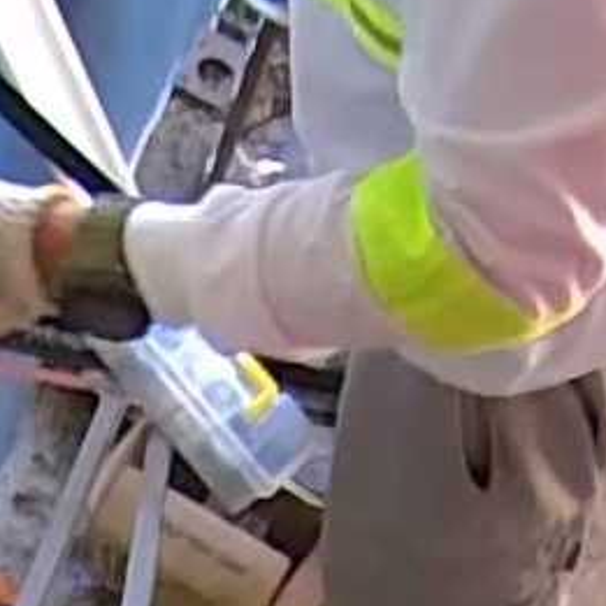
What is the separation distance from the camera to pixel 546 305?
0.66 meters

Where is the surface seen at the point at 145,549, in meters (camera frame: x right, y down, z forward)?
(-0.173, 0.268, 1.627)

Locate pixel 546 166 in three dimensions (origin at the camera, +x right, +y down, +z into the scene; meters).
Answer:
(0.097, -0.055, 0.588)

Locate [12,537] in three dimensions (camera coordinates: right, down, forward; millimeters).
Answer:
(-357, 287, 1826)

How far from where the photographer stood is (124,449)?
1661mm

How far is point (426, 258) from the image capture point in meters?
0.63

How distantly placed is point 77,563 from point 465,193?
1220 millimetres

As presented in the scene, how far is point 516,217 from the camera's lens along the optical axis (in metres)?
0.61

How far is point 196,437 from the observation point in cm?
127.9

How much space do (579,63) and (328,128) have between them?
1.056 feet

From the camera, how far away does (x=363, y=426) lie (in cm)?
109.2

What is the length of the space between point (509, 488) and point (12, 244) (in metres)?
0.41

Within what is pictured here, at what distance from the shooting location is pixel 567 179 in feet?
1.96

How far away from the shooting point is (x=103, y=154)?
1.78 m

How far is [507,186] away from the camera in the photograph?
59.4cm

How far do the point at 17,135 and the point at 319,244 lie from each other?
63.2 centimetres
